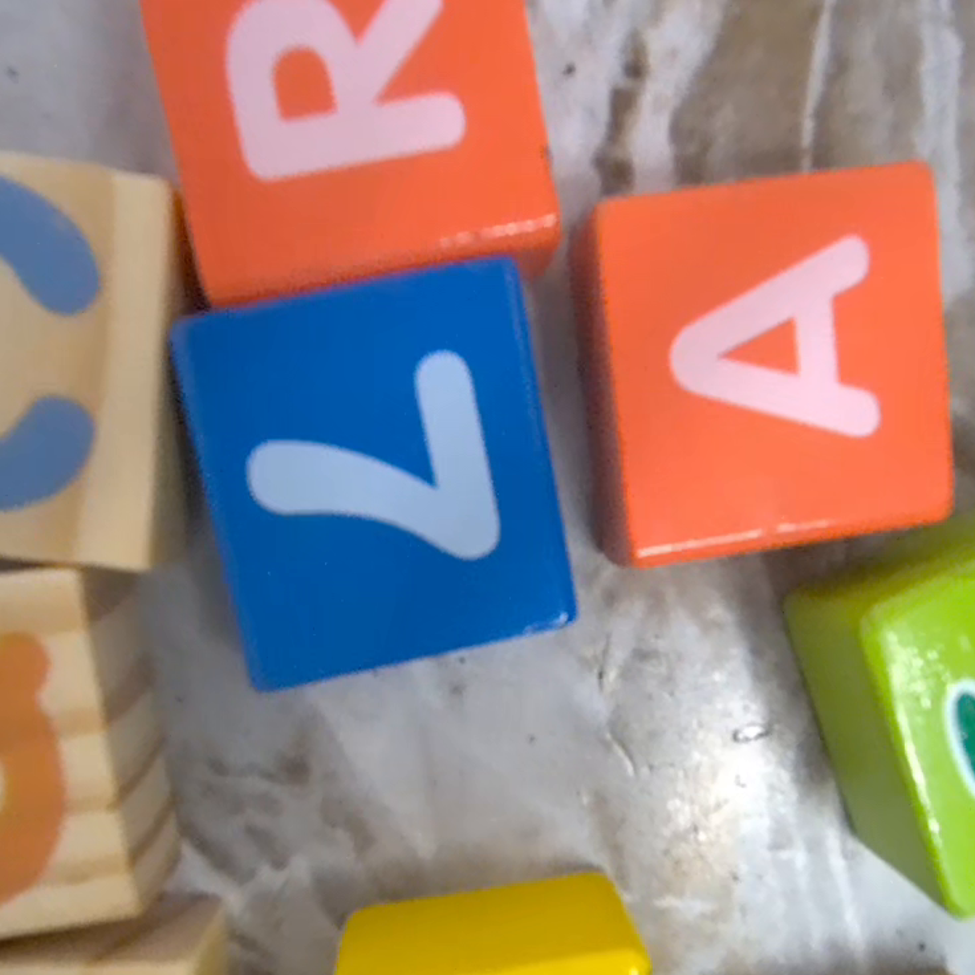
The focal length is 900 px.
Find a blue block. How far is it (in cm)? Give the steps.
Pixel: (362, 409)
Opposite edges: (210, 507), (546, 441)
Apparent size = sqrt((546 - 210)**2 + (507 - 441)**2) = 342 px
True size ~ 2.8 cm
Distance from the camera = focal length * true size / apparent size = 900 * 2.8 / 342 = 7.4 cm
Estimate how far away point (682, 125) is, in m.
0.088
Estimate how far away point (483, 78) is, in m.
0.072
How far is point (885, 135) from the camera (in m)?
0.090
